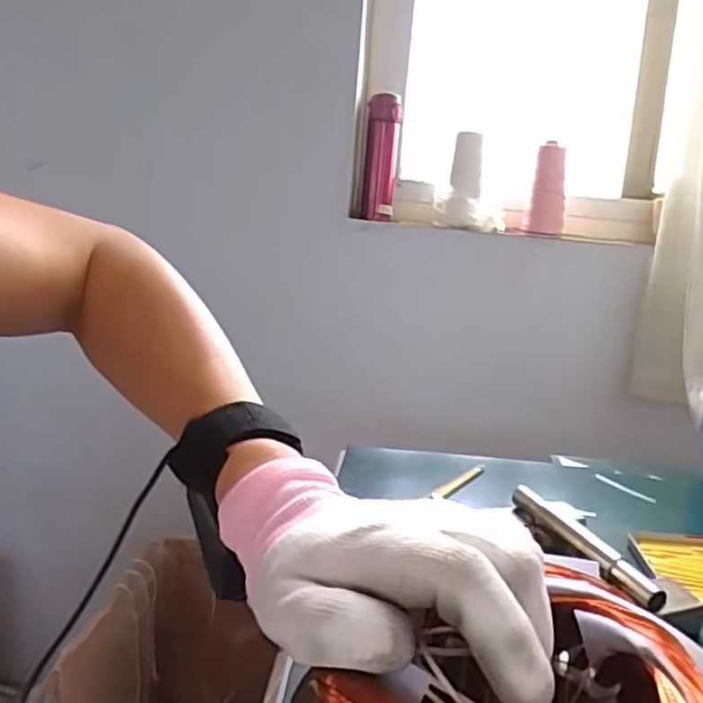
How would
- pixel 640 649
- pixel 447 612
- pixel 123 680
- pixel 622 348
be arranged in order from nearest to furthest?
1. pixel 447 612
2. pixel 640 649
3. pixel 123 680
4. pixel 622 348

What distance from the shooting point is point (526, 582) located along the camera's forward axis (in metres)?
0.21

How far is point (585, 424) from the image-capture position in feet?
3.92

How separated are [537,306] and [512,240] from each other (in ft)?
0.42

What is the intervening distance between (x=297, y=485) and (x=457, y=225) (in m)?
0.90

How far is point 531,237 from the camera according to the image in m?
1.13

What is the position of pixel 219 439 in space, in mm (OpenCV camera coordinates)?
(-60, 40, 309)

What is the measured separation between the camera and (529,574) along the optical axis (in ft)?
0.69

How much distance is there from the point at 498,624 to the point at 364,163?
101.8 cm

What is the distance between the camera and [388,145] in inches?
45.13

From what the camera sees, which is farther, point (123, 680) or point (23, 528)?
point (23, 528)

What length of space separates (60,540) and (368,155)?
887mm

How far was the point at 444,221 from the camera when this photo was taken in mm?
1134

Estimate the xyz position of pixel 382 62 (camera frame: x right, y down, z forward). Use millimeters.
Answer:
(66, -592, 1314)

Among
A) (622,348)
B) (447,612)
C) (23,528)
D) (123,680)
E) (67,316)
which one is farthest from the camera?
(23,528)

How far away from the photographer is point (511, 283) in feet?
3.77

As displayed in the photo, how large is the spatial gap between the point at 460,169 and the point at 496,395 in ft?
1.41

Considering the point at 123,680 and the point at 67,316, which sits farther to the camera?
the point at 123,680

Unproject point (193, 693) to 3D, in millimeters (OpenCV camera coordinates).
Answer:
(-264, 581, 1161)

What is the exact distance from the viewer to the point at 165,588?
1184 mm

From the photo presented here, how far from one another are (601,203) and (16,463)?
1151 millimetres

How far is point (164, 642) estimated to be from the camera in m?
1.18

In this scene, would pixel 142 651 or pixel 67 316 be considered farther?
pixel 142 651
